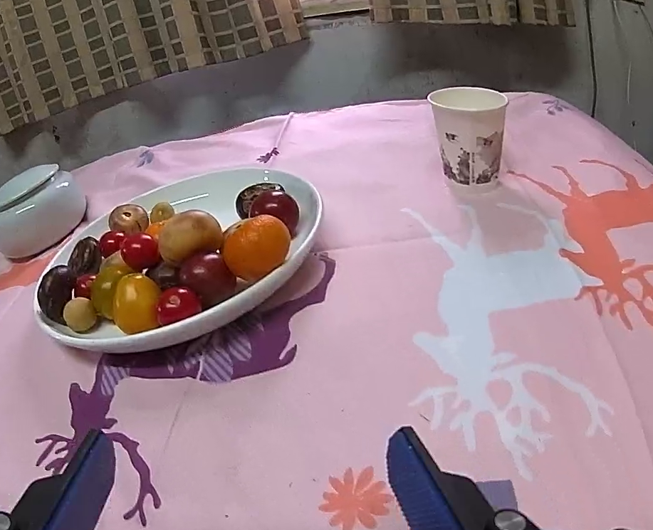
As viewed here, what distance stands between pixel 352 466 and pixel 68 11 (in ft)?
3.97

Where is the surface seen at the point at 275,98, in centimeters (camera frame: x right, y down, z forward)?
(-11.4, -42.1, 104.2)

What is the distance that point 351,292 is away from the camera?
0.979ft

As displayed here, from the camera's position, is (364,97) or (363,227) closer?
(363,227)

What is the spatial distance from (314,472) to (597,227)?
0.908 feet

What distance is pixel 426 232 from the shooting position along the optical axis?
340 millimetres

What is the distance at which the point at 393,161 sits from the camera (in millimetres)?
451

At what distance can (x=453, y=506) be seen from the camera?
0.261ft

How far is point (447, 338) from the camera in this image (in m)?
0.25

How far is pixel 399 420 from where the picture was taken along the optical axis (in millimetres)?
209

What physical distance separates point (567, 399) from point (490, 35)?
3.249ft

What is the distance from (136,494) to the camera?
18.8cm

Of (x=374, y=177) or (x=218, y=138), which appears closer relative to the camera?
(x=374, y=177)

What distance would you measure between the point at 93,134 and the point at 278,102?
0.53 metres

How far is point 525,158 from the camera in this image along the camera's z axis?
418 millimetres

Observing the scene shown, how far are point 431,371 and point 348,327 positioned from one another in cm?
6.2

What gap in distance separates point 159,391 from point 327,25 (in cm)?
95.3

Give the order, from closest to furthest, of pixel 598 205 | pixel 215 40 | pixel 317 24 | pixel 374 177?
pixel 598 205, pixel 374 177, pixel 215 40, pixel 317 24

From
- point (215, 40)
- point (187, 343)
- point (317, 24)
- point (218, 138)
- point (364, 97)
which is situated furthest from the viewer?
point (364, 97)

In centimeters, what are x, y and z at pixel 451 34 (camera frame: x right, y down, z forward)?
(31.6, -55.5, 92.2)

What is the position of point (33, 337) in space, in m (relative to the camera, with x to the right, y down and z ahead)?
(-0.250, 0.057, 0.311)

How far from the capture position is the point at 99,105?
1.03 m

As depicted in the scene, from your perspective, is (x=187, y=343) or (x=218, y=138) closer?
(x=187, y=343)
